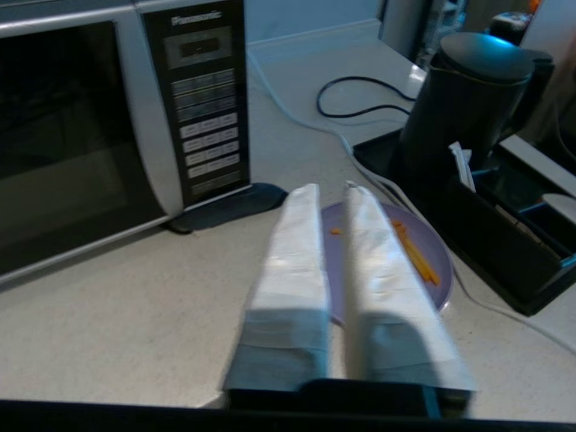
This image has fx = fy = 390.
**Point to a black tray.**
536,263

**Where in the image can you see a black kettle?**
464,102

